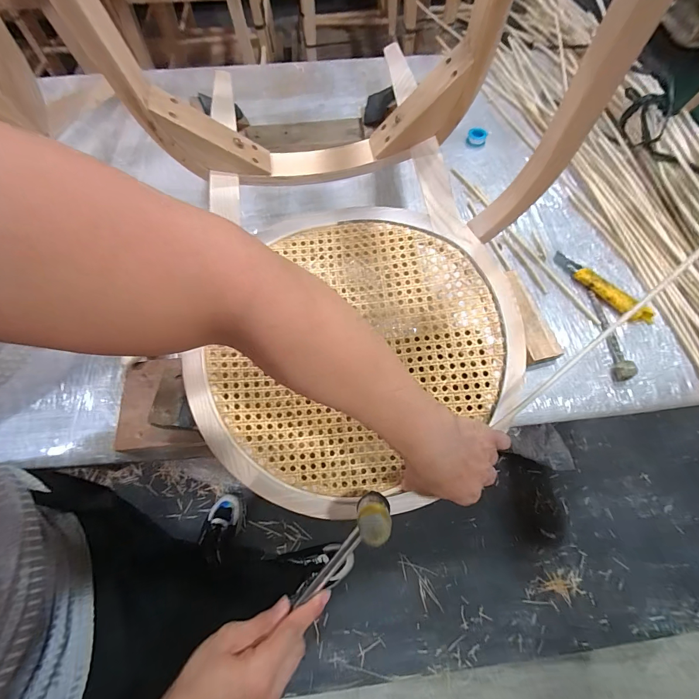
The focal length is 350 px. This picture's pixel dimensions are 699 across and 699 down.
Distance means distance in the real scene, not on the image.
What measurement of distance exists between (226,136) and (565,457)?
1.336 m

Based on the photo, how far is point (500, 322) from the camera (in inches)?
18.40

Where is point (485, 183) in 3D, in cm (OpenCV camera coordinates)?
(27.9, -34.0, 72.2)

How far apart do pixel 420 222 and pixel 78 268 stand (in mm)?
459

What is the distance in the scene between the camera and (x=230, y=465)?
45.1cm

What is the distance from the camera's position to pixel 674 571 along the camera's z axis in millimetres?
1079

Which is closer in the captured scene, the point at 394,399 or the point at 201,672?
the point at 394,399

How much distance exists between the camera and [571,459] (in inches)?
47.57

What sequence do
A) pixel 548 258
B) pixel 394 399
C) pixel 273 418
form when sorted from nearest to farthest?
pixel 394 399 → pixel 273 418 → pixel 548 258

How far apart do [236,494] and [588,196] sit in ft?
4.120

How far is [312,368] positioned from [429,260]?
323mm

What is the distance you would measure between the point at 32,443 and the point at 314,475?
418 mm

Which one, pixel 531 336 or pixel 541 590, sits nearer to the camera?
pixel 531 336

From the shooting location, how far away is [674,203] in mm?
640

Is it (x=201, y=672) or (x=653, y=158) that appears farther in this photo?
(x=653, y=158)

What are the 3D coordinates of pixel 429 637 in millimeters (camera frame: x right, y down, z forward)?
(231, 832, 1017)

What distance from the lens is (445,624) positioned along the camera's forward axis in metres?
1.031

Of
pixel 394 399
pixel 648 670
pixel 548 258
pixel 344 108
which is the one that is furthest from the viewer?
pixel 648 670

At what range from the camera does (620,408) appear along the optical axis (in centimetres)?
54.0

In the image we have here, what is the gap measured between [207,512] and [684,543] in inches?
59.58

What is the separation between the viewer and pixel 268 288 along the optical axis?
8.49 inches

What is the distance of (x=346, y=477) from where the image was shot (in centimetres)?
46.9

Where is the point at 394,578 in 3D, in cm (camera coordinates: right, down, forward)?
(13.7, 69.7, 107.4)
